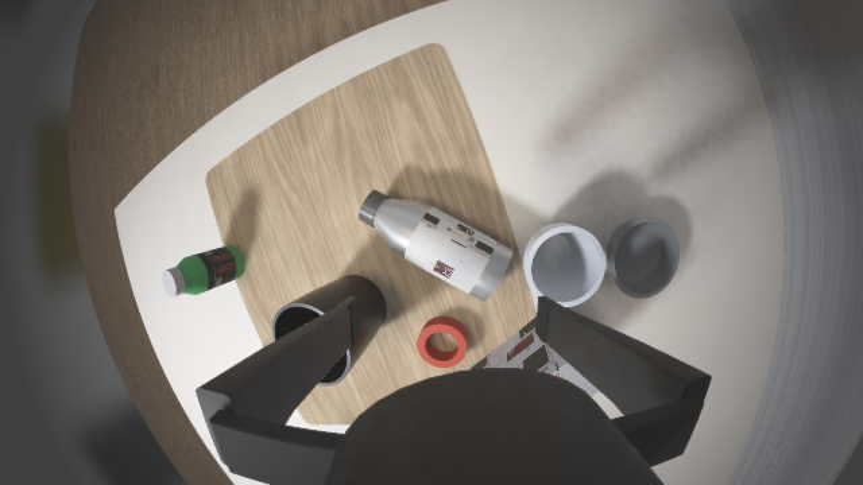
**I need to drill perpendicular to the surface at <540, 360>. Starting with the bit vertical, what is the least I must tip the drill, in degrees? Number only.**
90

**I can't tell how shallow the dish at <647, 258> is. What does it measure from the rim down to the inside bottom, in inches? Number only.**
0.9

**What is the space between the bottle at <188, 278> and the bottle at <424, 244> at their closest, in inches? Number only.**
7.3

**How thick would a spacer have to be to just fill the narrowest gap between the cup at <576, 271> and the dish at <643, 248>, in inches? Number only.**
0.7

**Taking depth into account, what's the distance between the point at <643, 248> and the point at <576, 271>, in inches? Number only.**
3.0

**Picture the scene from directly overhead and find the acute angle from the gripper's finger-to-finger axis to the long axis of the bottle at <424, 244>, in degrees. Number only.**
27

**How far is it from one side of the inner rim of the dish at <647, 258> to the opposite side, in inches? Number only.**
2.5

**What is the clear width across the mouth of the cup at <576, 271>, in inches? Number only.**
2.0

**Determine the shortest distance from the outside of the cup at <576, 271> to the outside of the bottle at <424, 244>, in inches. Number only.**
0.4

